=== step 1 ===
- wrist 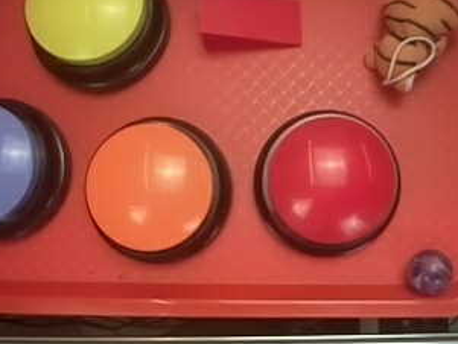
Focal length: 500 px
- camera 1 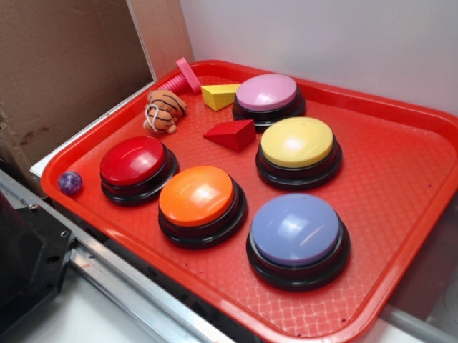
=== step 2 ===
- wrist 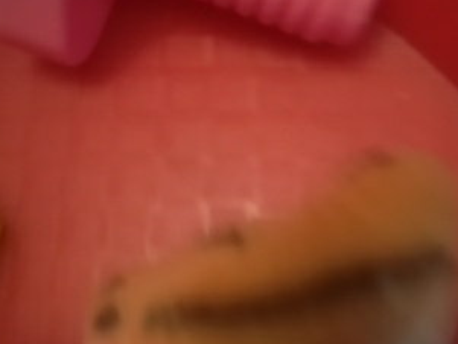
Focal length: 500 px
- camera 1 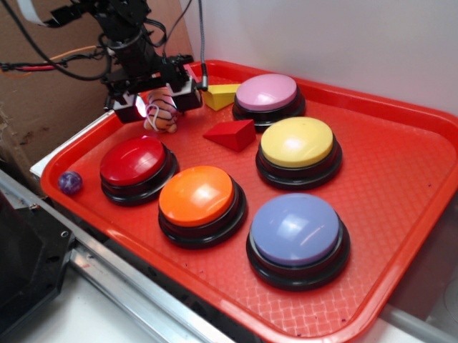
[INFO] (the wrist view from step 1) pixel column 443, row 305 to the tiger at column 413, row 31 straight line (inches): 6
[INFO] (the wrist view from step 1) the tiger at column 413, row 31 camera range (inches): 11
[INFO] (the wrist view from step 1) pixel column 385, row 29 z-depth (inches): 13
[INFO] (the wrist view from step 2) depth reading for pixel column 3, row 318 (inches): 4
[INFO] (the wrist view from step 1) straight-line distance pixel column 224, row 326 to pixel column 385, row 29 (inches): 9
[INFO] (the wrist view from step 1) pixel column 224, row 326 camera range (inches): 12
